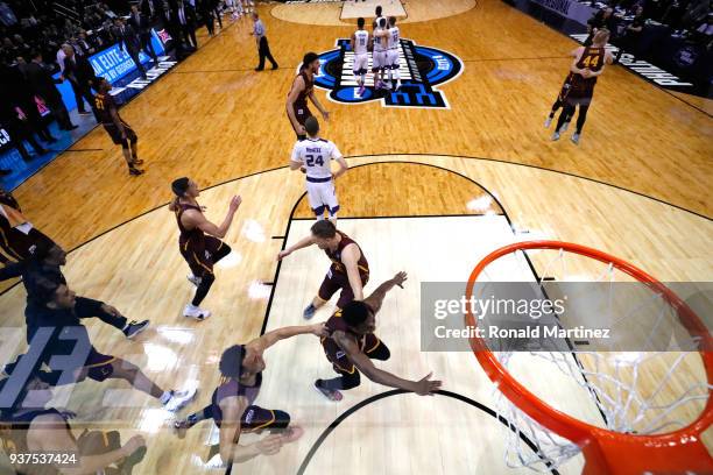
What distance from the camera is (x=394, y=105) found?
9469mm

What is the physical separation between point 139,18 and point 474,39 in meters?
10.9

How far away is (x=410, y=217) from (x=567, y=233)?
2193 millimetres

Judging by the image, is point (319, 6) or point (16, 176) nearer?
point (16, 176)

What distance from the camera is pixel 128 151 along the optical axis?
7094 millimetres

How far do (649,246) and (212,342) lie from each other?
5665 millimetres

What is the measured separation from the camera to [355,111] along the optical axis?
9.27 meters

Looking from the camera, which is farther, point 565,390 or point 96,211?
point 96,211

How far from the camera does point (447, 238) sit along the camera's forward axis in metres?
5.49

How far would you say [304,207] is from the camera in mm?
6211

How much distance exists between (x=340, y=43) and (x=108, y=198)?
1021cm

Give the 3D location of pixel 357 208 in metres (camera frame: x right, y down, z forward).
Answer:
(0.01, -0.44, 6.12)

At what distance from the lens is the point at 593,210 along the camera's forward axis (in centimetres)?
597

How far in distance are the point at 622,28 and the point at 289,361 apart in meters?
14.1

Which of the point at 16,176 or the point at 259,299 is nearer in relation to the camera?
the point at 259,299

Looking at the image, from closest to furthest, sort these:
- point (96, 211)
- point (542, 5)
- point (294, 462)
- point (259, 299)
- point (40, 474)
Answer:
point (40, 474)
point (294, 462)
point (259, 299)
point (96, 211)
point (542, 5)

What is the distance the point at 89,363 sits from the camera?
3293mm

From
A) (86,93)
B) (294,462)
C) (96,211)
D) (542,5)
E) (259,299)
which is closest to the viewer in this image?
(294,462)

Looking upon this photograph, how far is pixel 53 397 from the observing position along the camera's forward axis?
151 inches

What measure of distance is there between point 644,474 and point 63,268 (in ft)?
20.8

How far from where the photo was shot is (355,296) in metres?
3.43

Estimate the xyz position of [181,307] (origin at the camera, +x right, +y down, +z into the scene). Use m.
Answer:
(-2.10, 0.84, 4.73)

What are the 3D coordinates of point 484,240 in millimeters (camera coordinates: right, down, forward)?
(1751, 40, 5426)
